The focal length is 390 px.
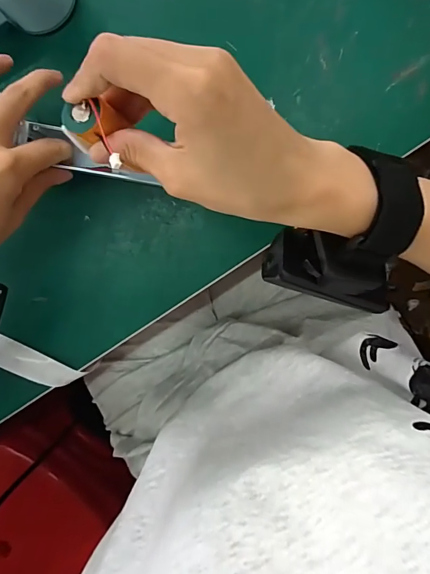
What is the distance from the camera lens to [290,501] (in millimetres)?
219

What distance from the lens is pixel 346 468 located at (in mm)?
210

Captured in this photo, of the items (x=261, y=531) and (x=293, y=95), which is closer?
(x=261, y=531)

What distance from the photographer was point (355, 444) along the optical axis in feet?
0.721

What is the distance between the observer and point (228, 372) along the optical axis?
0.372m

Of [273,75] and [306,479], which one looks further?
[273,75]

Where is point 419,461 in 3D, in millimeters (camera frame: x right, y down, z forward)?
(92, 74, 202)

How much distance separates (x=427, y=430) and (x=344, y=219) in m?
0.116

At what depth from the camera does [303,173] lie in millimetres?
168

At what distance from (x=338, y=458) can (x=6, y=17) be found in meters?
0.335

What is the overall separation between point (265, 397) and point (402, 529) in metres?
0.143

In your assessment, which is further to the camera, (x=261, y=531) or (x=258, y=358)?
(x=258, y=358)

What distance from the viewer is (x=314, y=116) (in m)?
0.260

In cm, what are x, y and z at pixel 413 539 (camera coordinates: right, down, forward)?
(7.8, 9.6, 18.4)

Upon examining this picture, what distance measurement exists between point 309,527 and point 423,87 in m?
0.267

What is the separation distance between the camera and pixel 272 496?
0.732ft

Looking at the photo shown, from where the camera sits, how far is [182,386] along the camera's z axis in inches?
16.86

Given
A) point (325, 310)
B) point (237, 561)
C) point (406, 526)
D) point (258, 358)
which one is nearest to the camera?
point (406, 526)

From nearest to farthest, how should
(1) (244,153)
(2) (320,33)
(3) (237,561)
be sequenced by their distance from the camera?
(1) (244,153), (3) (237,561), (2) (320,33)

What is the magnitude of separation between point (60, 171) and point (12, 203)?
0.150ft

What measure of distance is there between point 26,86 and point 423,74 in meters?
0.255

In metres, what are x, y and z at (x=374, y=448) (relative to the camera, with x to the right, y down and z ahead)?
(0.077, 0.073, 0.213)

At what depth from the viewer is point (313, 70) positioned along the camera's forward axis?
10.02 inches
